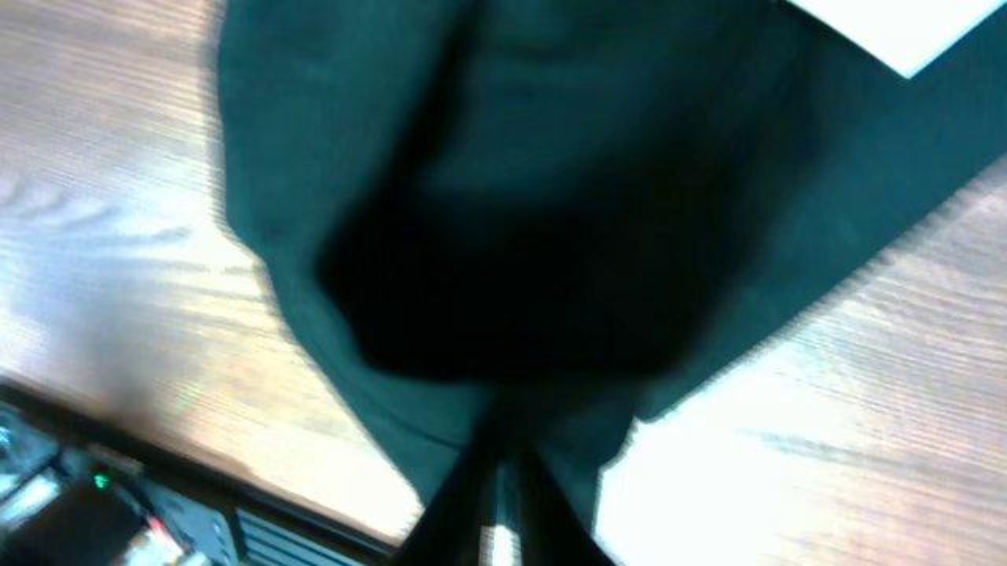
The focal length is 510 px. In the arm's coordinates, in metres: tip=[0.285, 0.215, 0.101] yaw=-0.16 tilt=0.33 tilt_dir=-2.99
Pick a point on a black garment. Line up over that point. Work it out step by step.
Black garment: pixel (560, 187)
Where the gripper would land: (589, 244)
Error right in the picture ≈ -0.012 m
Error up in the picture ≈ 0.017 m
Picture right, in the arm's axes = (cos(yaw), sin(yaw)) = (cos(-0.16), sin(-0.16)) = (0.987, -0.159)
Picture up, in the arm's axes = (-sin(yaw), cos(yaw)) = (0.159, 0.987)
Move = error right × picture right + error up × picture up = -0.012 × (0.987, -0.159) + 0.017 × (0.159, 0.987) = (-0.009, 0.019) m
Target = tip + move = (0.285, 0.215) + (-0.009, 0.019) = (0.276, 0.234) m
Length of the move = √((-0.009)² + 0.019²) = 0.021 m
Lined up already (within 0.02 m)? 0.021 ≥ 0.02, so no
